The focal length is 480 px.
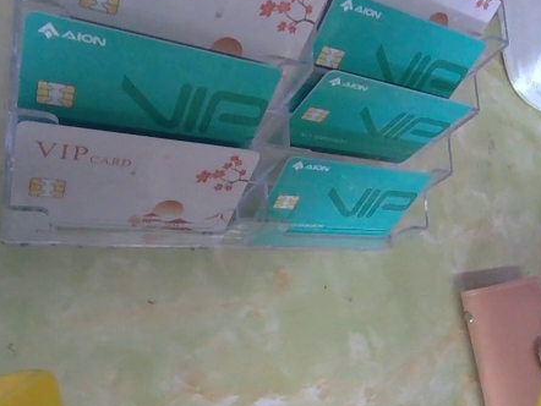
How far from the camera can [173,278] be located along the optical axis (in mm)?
213

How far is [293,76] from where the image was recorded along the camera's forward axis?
7.46 inches

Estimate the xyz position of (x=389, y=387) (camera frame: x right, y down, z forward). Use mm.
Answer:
(64, 99, 254)

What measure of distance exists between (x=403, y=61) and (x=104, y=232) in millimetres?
147

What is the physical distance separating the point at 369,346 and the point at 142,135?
6.32 inches

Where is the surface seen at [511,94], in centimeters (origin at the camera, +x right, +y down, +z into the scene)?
(20.1, -9.0, 39.3)

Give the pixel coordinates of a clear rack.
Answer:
(219, 235)

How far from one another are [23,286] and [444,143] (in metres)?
0.271

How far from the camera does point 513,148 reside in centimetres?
37.4

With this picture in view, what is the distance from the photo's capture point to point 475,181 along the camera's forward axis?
0.338 meters

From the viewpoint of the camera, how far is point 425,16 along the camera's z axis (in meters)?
0.211

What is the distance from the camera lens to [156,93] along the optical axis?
172 mm

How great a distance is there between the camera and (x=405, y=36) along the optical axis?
0.200 m

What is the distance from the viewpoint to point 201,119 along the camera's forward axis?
0.186 m

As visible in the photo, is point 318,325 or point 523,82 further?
point 523,82

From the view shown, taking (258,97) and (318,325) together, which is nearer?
(258,97)

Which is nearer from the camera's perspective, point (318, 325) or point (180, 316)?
point (180, 316)

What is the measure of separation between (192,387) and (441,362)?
0.152m
